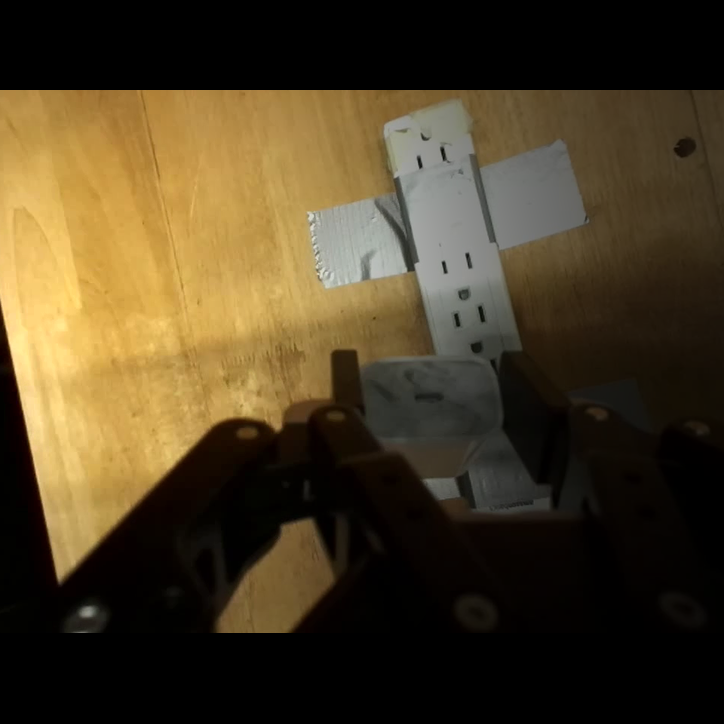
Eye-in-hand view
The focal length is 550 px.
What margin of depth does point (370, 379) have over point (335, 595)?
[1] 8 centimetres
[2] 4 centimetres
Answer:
[1] 8 centimetres
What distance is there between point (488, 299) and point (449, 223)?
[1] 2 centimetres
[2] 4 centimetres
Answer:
[2] 4 centimetres
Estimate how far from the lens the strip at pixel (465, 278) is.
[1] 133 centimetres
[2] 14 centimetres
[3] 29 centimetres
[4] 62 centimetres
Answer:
[3] 29 centimetres
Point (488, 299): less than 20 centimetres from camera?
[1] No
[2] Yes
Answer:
[1] No
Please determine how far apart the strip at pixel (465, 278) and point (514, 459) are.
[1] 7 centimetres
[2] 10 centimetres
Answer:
[2] 10 centimetres
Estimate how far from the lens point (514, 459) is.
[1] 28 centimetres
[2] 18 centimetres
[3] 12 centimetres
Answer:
[1] 28 centimetres
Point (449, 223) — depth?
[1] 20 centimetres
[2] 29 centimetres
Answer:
[2] 29 centimetres
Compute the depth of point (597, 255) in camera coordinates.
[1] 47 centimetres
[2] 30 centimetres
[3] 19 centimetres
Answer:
[2] 30 centimetres
